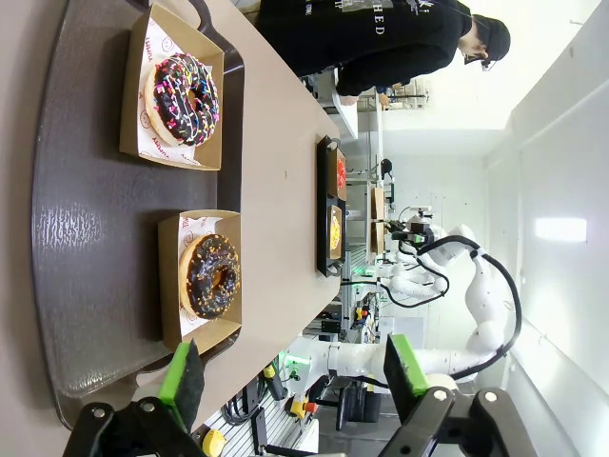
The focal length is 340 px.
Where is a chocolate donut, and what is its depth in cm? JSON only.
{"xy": [210, 268], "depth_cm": 34.9}
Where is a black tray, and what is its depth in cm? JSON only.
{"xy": [100, 199], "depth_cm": 24.5}
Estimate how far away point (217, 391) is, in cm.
41.8
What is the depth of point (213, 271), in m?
0.355
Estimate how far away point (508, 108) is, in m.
3.830
